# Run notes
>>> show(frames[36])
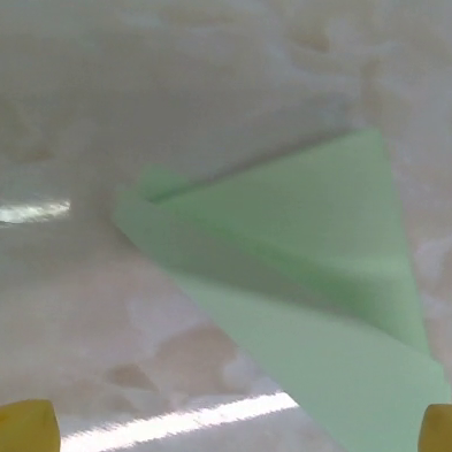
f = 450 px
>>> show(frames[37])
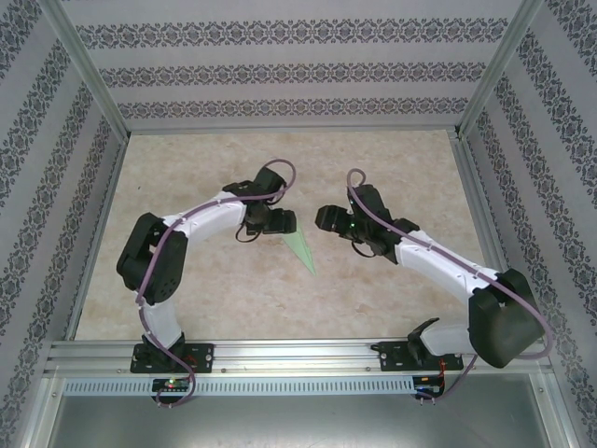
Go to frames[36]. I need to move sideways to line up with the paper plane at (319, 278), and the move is 1 in to the right.
